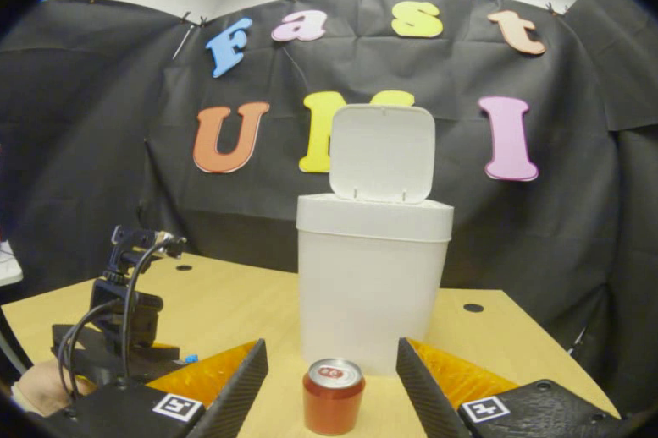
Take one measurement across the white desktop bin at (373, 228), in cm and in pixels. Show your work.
True size ~ 18.4 cm
Edges: (298, 234), (446, 244)
Size in the image = sqrt((446 - 298)**2 + (244 - 234)**2) = 148 px
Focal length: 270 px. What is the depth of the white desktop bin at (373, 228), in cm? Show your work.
Depth = focal length * true size / size in the image = 270 * 18.4 / 148 = 33.6 cm
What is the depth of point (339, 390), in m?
0.223
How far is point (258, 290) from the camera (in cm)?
68.8
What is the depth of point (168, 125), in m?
0.897
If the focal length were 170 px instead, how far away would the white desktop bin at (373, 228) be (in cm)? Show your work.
Depth = focal length * true size / size in the image = 170 * 18.4 / 148 = 21.1 cm
